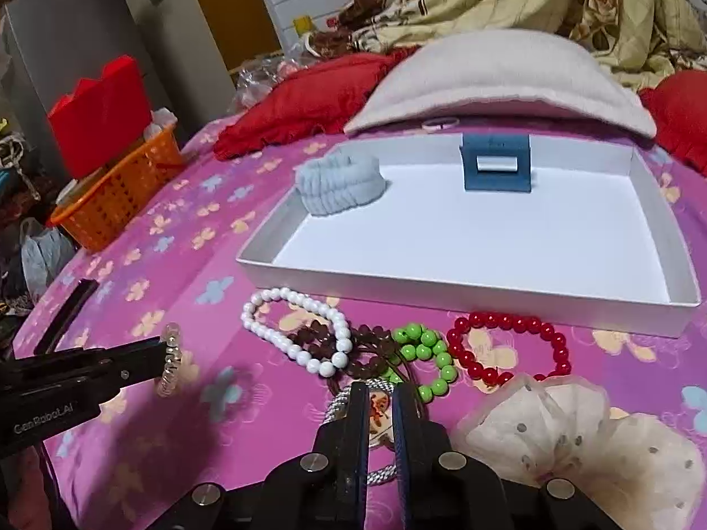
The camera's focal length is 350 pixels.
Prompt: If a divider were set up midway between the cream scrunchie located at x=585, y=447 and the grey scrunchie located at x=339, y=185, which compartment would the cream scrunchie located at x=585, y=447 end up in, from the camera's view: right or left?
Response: Right.

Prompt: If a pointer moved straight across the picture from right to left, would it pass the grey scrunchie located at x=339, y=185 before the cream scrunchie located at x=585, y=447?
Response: No.

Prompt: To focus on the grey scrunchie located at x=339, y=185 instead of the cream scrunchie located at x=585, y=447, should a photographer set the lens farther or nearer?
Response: Farther.

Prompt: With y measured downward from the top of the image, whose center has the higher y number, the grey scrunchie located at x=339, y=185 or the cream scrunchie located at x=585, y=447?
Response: The cream scrunchie.

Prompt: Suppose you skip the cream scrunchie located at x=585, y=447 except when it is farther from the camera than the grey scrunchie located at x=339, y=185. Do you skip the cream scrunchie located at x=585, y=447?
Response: Yes.

